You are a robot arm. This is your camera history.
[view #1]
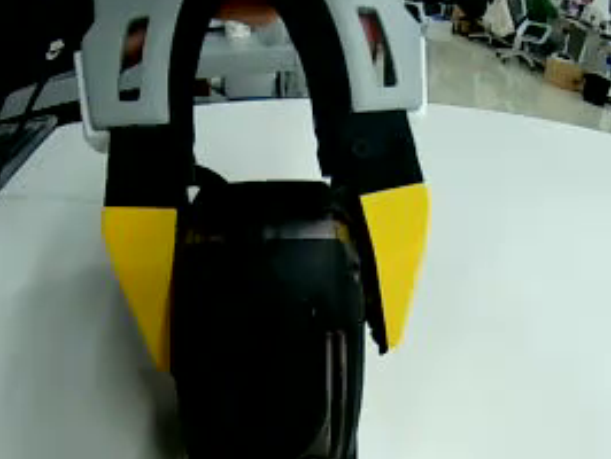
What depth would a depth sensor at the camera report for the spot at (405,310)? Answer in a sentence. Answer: In this image, the depth of the spot at (405,310) is roughly 5.4 in.
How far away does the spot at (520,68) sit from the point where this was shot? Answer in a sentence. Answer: The range from the camera to the spot at (520,68) is 172.5 in.
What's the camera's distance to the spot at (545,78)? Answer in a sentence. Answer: The spot at (545,78) is at a depth of 162.9 in.
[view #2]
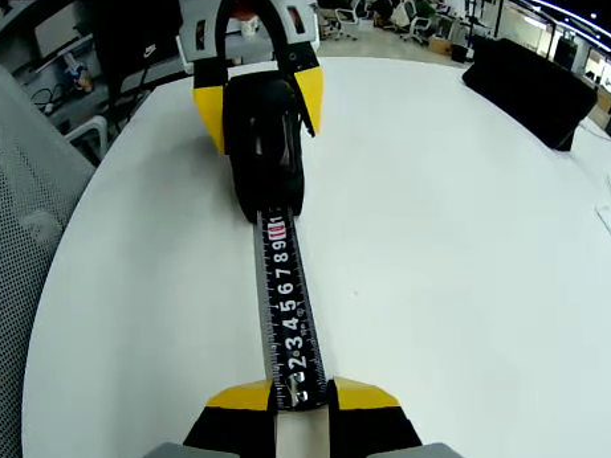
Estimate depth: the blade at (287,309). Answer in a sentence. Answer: The camera sees the blade at (287,309) at a depth of 5.4 in.
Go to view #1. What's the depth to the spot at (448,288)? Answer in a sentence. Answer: Along the camera's viewing axis, the spot at (448,288) is 8.8 in out.
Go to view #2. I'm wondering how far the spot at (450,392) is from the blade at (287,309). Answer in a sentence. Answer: The blade at (287,309) and the spot at (450,392) sit about 3.8 in from each other.
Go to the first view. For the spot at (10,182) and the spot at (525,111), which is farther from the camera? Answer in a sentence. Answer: Of the two, the spot at (10,182) and the spot at (525,111), the farther is the spot at (525,111).
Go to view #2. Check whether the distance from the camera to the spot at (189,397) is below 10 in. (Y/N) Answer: Y
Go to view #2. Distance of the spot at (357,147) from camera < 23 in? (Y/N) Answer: Y
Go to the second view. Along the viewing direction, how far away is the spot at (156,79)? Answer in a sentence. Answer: Seen from the camera, the spot at (156,79) lies at a depth of 30.4 in.
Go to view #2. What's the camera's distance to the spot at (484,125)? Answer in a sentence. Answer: The camera sees the spot at (484,125) at a depth of 11.5 in.
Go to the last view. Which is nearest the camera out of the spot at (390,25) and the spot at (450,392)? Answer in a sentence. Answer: Of the two, the spot at (390,25) and the spot at (450,392), the one nearest the camera is the spot at (450,392).
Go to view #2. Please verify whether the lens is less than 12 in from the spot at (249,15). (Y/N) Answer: Y
